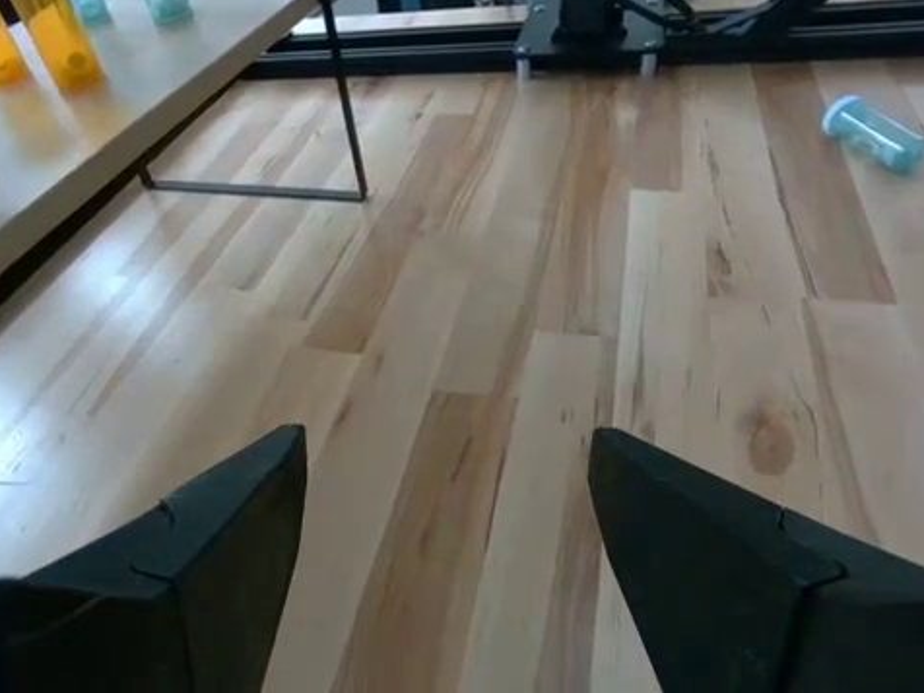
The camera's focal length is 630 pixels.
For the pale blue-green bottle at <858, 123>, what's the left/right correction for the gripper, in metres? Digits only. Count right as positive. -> 0.287
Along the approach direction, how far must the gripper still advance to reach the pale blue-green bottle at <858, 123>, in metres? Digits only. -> 0.338
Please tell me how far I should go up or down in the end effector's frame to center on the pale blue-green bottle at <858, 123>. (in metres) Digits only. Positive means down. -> -0.055
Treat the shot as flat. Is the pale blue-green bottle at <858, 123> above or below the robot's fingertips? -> above
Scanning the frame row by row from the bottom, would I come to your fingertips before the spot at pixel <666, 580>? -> no
